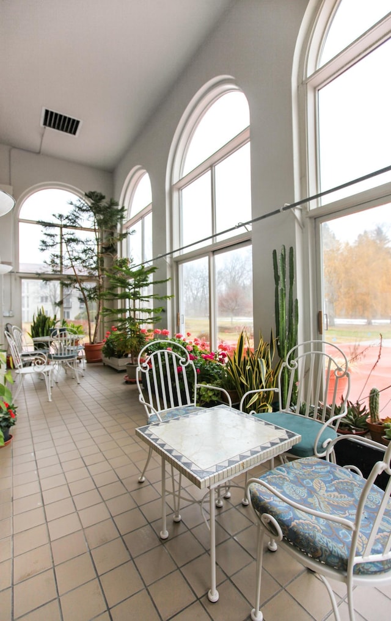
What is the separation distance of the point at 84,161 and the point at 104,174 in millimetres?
594

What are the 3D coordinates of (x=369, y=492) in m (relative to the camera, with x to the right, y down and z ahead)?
(0.66, 0.69, 1.08)

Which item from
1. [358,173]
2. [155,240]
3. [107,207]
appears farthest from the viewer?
[107,207]

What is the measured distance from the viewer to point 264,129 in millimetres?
2842

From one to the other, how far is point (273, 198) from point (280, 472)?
2418mm

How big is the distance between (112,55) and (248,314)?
4.00 metres

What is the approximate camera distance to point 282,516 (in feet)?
3.15

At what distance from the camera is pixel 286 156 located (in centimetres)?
261

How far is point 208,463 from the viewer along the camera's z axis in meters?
1.07

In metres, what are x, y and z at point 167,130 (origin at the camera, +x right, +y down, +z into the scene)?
(-0.47, -3.00, 4.71)

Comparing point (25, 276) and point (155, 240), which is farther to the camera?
point (25, 276)

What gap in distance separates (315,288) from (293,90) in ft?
5.92

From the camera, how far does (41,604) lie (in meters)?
1.15

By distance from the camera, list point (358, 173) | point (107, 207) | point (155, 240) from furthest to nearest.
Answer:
1. point (107, 207)
2. point (155, 240)
3. point (358, 173)

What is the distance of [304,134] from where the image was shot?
101 inches

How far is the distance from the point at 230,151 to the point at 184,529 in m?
3.91

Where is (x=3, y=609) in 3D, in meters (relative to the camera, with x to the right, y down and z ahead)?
(-0.77, 1.20, 1.14)

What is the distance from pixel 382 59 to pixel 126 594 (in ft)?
11.9

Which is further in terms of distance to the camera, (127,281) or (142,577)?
(127,281)

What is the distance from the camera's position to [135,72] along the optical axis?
165 inches

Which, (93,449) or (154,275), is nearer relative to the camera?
(93,449)

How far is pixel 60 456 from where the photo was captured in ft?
7.64

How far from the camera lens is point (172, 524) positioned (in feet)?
5.18
